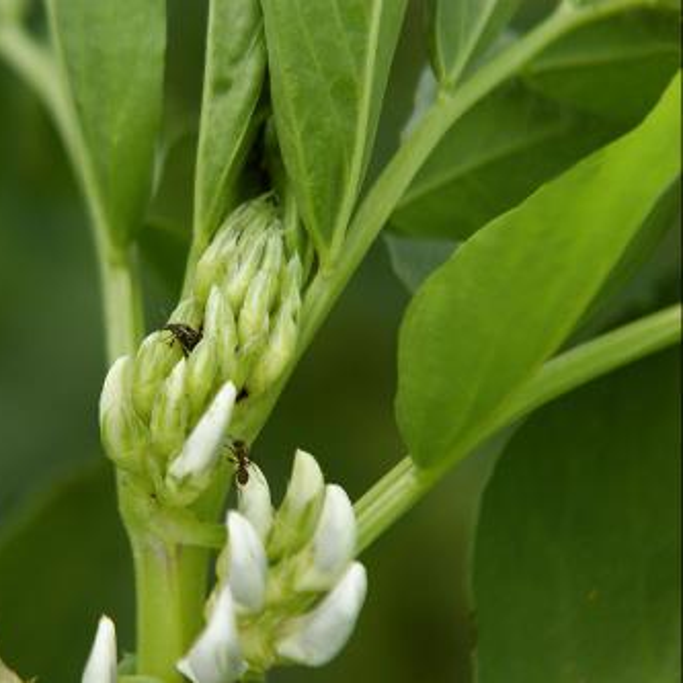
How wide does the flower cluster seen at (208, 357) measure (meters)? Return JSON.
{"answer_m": 0.014}
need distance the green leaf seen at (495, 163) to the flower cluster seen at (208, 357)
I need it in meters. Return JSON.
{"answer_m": 0.079}
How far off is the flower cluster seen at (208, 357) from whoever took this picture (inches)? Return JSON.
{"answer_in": 12.0}
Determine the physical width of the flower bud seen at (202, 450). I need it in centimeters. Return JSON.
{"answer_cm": 0.4}
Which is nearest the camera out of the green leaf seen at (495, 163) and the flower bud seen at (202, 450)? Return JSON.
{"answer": "flower bud"}
